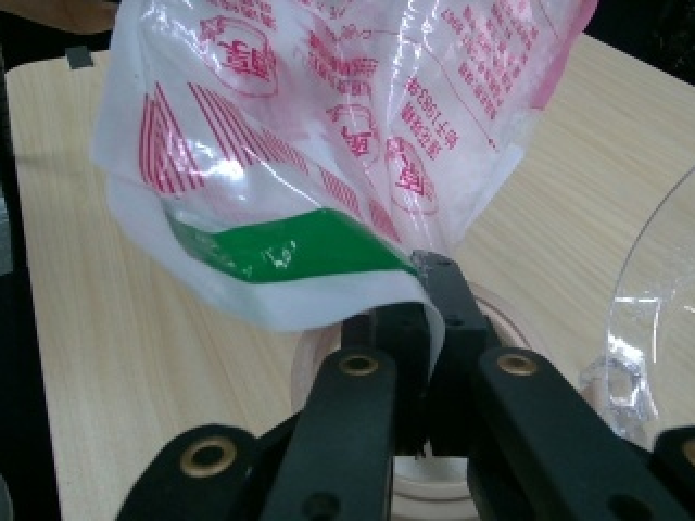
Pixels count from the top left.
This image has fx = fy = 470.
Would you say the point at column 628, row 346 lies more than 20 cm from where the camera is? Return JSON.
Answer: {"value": false}
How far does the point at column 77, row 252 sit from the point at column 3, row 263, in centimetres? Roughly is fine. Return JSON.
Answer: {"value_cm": 97}
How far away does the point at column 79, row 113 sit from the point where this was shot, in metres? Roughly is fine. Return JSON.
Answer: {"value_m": 0.41}
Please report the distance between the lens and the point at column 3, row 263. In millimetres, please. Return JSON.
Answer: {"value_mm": 1062}
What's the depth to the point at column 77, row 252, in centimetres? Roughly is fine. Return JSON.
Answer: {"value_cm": 30}
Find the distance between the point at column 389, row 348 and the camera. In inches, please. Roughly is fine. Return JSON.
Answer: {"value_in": 3}
